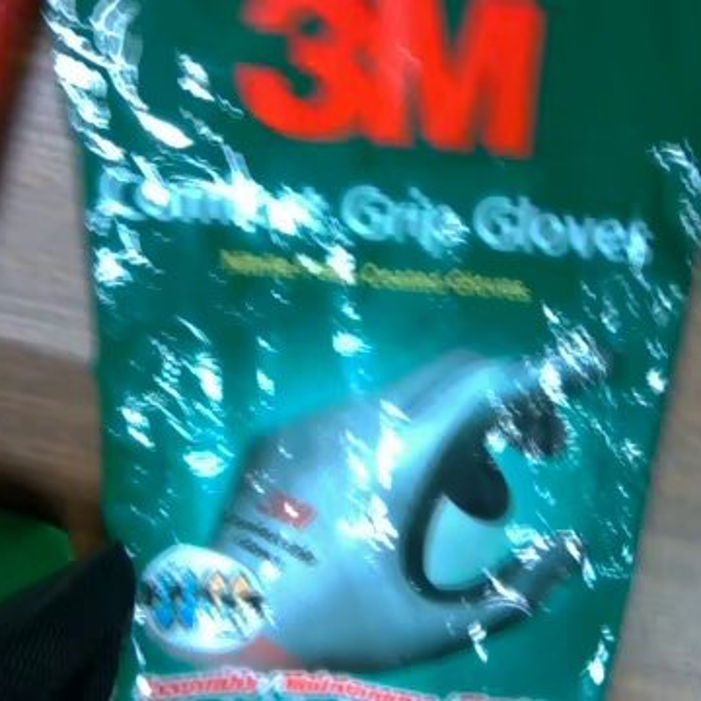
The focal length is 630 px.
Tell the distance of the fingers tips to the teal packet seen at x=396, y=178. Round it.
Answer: The fingertips are 8 cm from the teal packet seen at x=396, y=178.
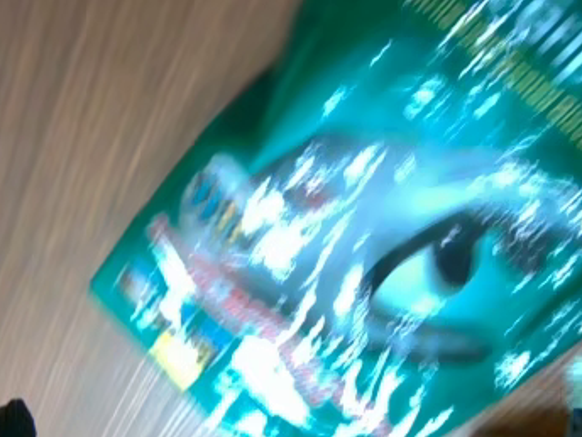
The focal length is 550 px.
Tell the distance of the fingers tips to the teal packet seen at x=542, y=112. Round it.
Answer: The fingertips are 10 cm from the teal packet seen at x=542, y=112.
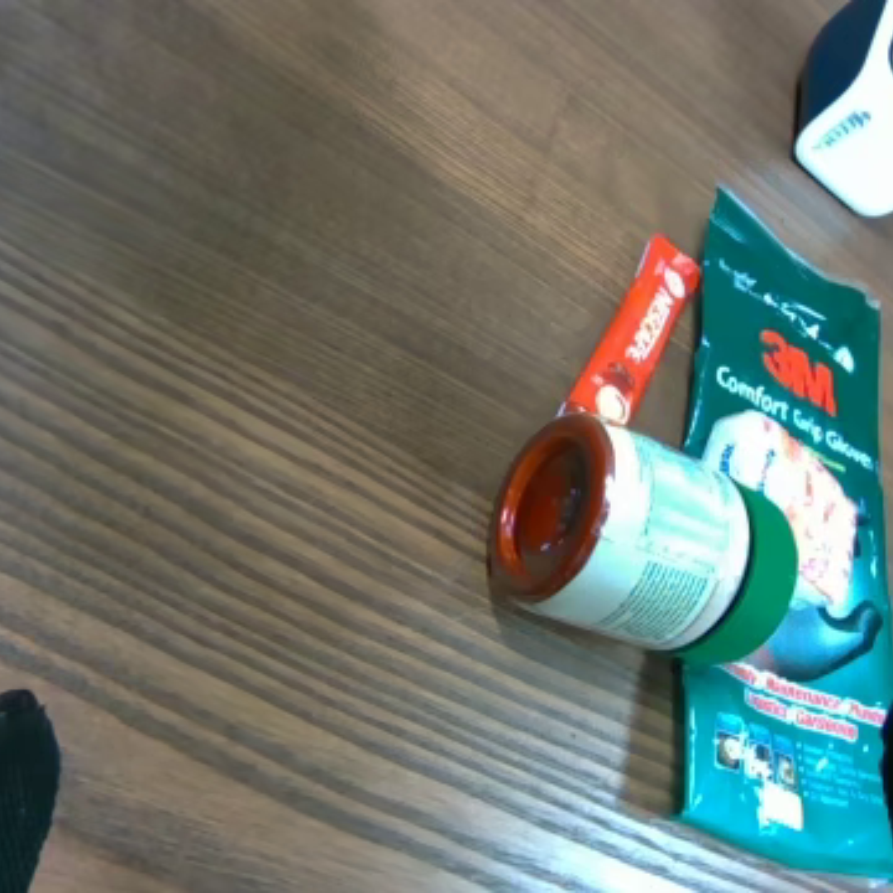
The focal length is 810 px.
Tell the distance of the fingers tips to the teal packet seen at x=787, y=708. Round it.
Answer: The fingertips are 27 cm from the teal packet seen at x=787, y=708.
